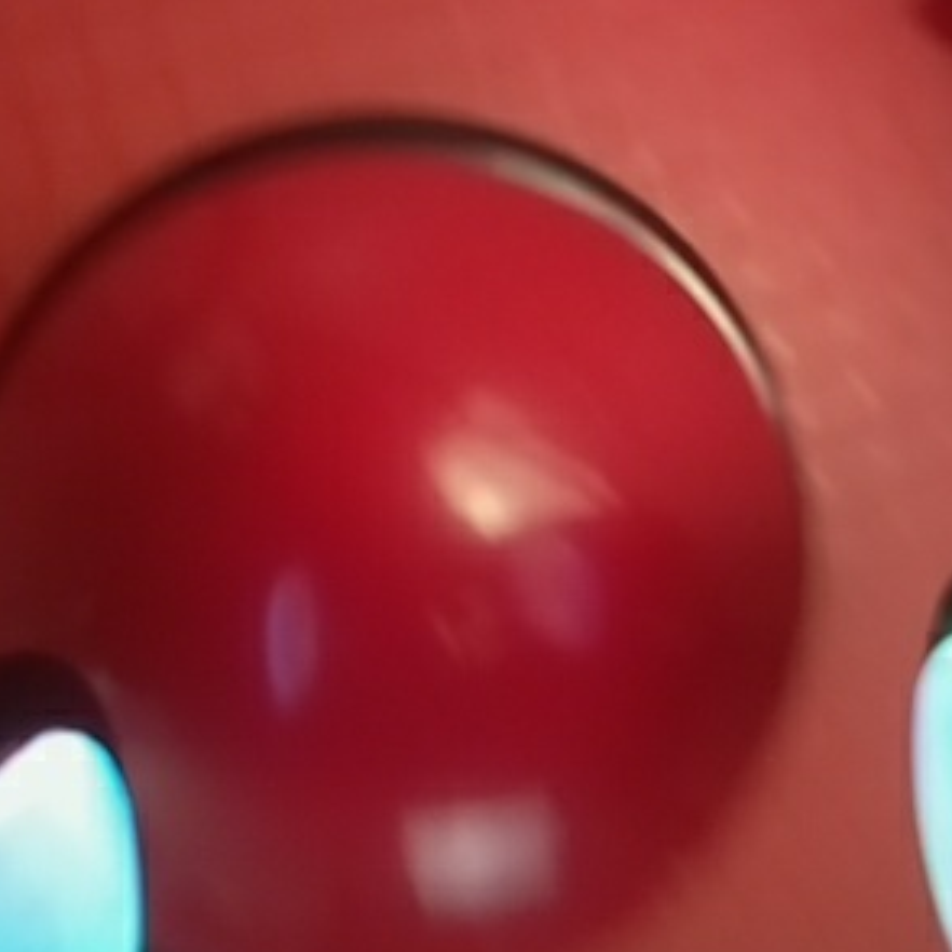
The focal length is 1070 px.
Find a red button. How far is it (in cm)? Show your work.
Location: (383, 464)
Edge pixels: (163, 194), (620, 909)
Size in the image = sqrt((620 - 163)**2 + (909 - 194)**2) = 849 px
True size ~ 7.3 cm
Distance from the camera = focal length * true size / size in the image = 1070 * 7.3 / 849 = 9.2 cm
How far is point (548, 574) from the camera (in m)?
0.088
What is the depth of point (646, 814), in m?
0.090
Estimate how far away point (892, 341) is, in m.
0.127
